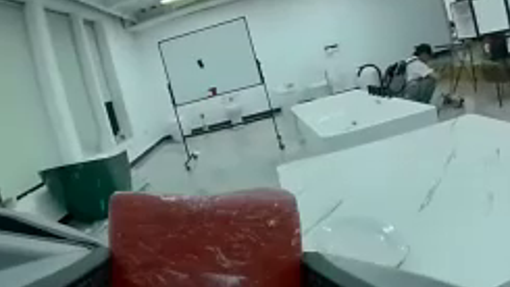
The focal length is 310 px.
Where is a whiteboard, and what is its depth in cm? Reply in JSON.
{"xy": [209, 63], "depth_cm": 413.2}
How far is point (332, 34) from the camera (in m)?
4.909
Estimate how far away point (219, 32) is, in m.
4.057
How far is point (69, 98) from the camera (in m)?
4.097
